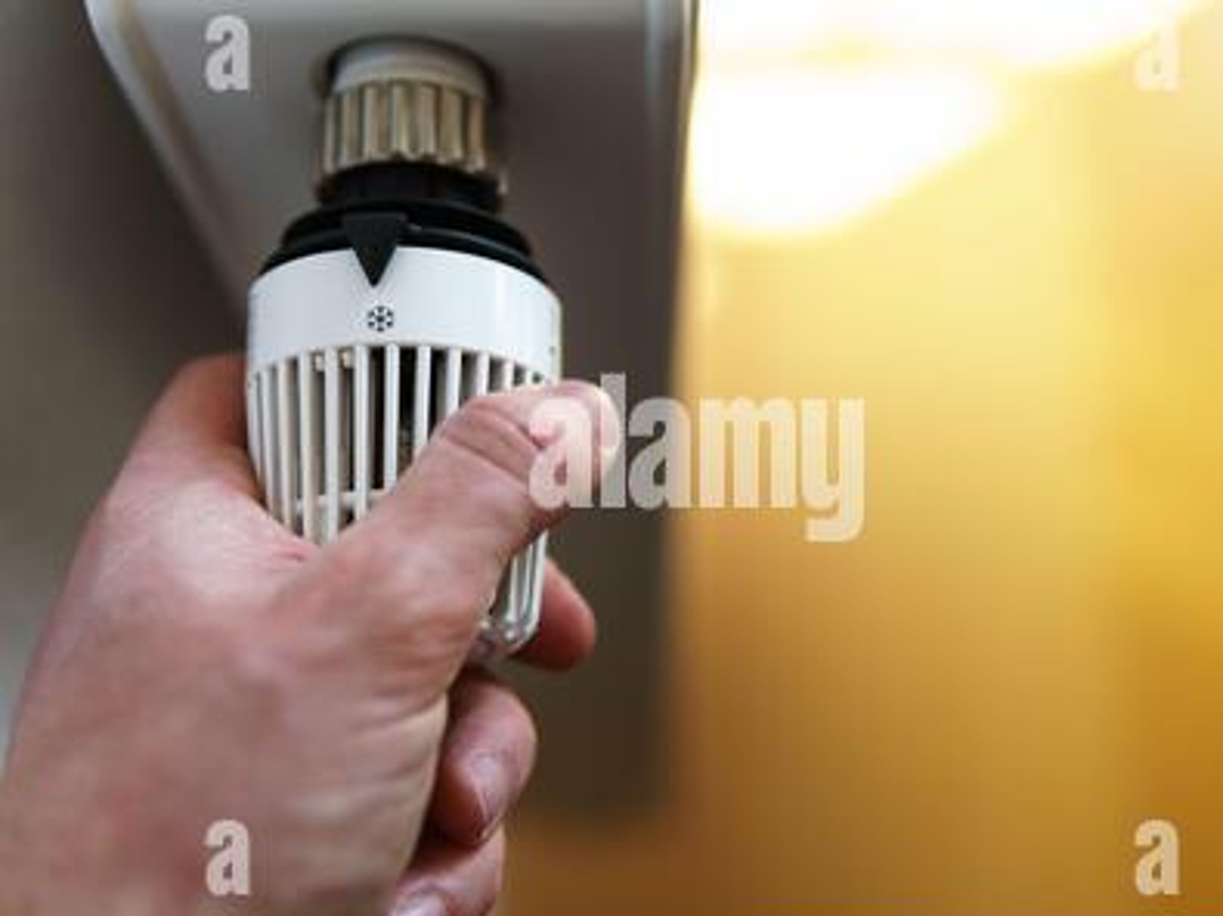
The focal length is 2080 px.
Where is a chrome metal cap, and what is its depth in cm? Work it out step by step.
Location: (410, 109)
Endpoints: (326, 100), (487, 122)
Span in pixels = sqrt((487 - 326)**2 + (122 - 100)**2) = 162 px
Actual span ~ 3.0 cm
Distance = focal length * actual span / span in pixels = 2080 * 3.0 / 162 = 38.5 cm
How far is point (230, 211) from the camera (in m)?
0.420
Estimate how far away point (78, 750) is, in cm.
35.8
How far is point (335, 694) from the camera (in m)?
0.347
